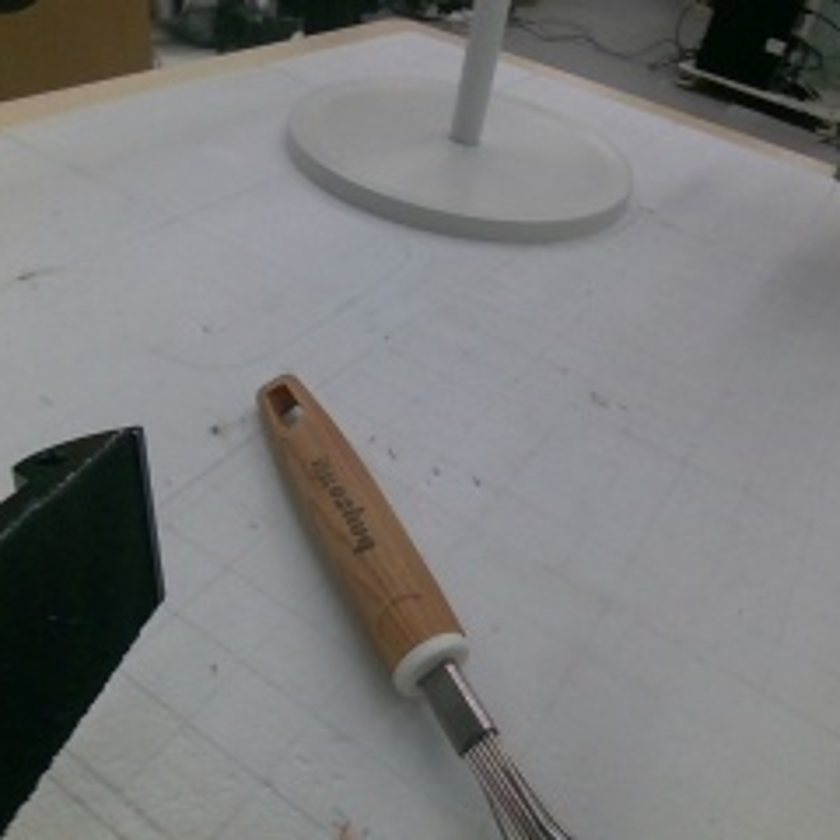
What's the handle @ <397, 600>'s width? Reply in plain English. Probably around 21 millimeters.
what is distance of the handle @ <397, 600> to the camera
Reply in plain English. It's 190 millimeters away.
